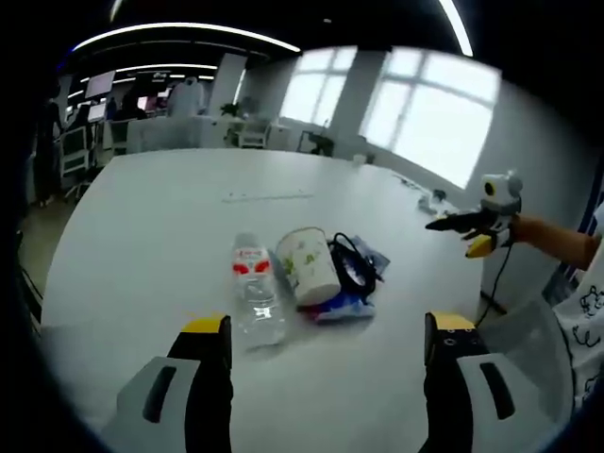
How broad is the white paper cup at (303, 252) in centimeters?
5.5 cm
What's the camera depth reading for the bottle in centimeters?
19.4 cm
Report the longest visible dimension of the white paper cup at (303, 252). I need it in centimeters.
9.1 cm
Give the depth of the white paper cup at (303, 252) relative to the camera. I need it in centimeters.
23.1 cm
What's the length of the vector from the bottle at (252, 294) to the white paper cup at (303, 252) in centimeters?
7.6 cm
